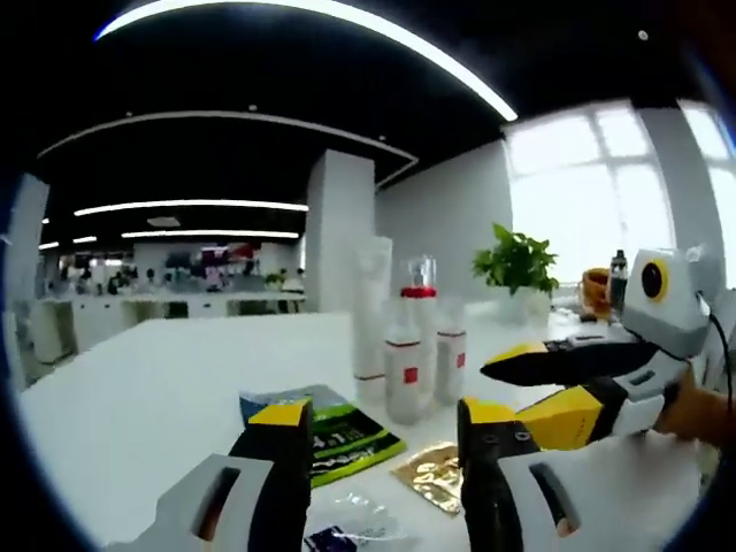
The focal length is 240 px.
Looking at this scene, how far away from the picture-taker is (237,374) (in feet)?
1.006

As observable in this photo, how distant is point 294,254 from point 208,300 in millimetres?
3179

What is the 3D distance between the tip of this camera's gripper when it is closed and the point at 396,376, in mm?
103

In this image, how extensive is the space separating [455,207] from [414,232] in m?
0.773

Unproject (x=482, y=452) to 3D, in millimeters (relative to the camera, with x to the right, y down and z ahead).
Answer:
(33, 52, 61)

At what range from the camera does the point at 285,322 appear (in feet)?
2.583

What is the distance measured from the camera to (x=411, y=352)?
0.220 m

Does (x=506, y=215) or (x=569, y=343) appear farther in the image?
(x=506, y=215)

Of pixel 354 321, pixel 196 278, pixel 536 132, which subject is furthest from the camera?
pixel 196 278

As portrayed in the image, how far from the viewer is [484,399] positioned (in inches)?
9.98

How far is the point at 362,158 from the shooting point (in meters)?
2.925

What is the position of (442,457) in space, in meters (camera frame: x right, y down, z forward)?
(0.050, 0.134, 0.158)

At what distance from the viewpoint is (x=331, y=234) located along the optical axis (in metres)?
2.793

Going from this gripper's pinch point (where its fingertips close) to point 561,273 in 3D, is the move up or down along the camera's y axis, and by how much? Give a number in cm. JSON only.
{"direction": "up", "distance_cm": 20.9}

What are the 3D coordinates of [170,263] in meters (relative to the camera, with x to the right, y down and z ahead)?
(-4.245, -0.542, 3.569)

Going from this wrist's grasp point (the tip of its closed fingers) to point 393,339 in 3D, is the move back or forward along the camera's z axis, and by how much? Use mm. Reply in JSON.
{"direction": "forward", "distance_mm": 98}

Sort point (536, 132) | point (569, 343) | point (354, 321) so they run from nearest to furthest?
point (569, 343)
point (354, 321)
point (536, 132)

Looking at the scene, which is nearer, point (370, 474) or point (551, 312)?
point (370, 474)

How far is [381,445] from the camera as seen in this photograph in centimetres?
17.5

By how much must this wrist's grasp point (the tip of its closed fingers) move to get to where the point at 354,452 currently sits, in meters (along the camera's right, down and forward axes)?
(-0.018, 0.080, 0.040)

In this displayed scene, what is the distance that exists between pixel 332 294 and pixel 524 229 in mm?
2232

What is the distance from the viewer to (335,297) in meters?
2.844

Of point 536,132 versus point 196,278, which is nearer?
point 536,132

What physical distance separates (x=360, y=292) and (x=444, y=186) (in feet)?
9.974

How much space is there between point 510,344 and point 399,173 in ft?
11.488

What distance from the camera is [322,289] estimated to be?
108.79 inches

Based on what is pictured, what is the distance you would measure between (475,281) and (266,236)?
410.6 cm
